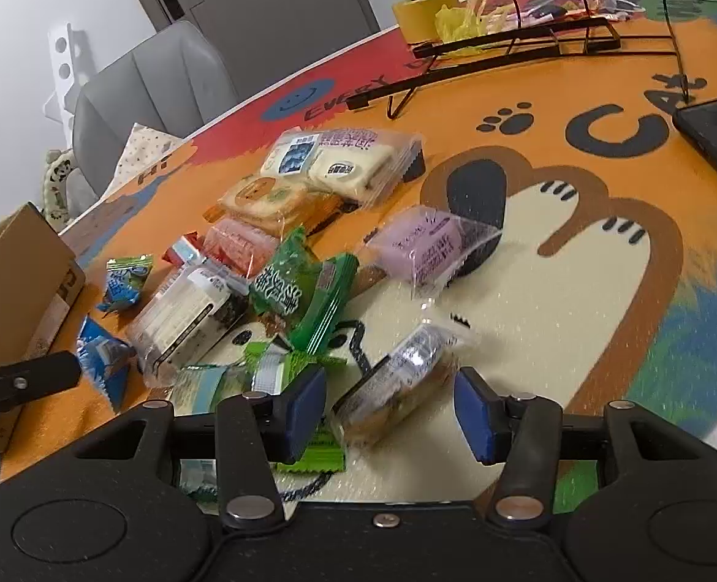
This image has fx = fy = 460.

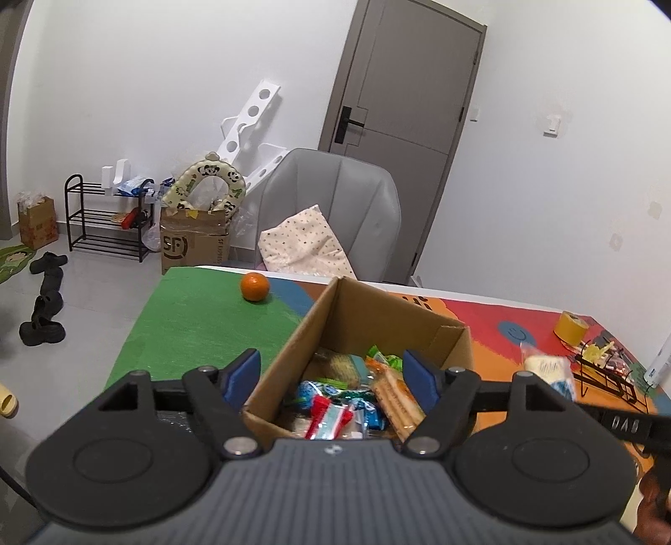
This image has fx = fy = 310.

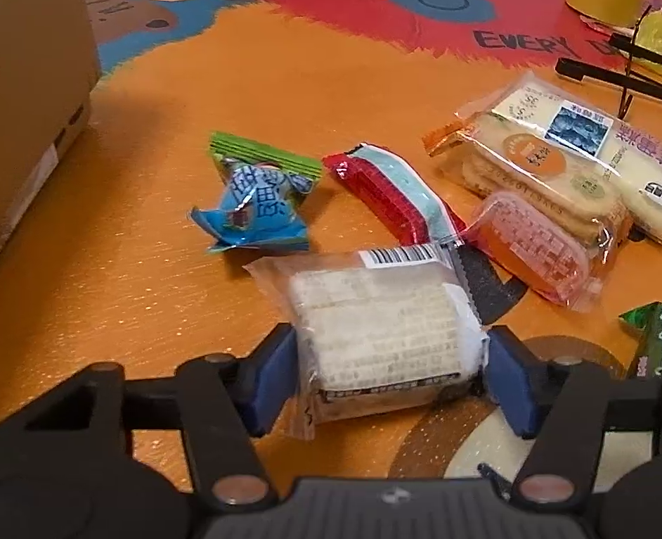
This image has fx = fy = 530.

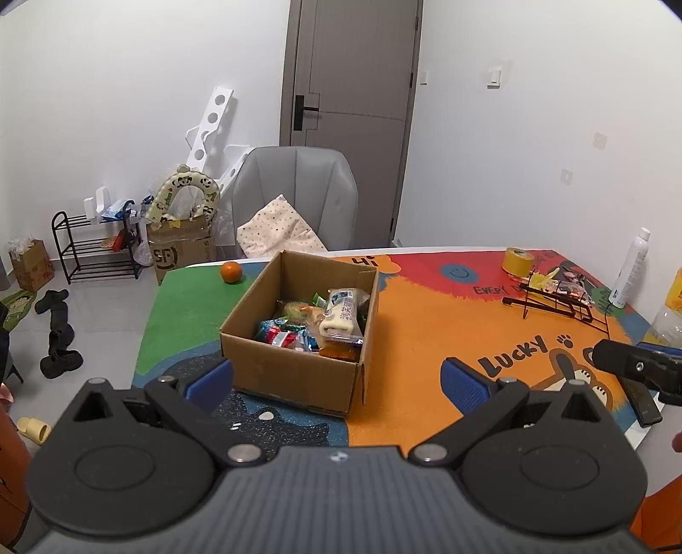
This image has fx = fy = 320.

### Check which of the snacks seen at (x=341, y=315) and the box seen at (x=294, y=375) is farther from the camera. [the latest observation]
snacks

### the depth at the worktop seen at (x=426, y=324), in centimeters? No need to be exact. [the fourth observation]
53

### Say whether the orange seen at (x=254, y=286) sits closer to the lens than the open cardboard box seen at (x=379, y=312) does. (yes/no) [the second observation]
no

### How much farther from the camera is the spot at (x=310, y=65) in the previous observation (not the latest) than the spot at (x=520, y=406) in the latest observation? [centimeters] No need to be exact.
23

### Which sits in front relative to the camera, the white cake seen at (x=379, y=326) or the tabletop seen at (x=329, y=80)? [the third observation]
white cake

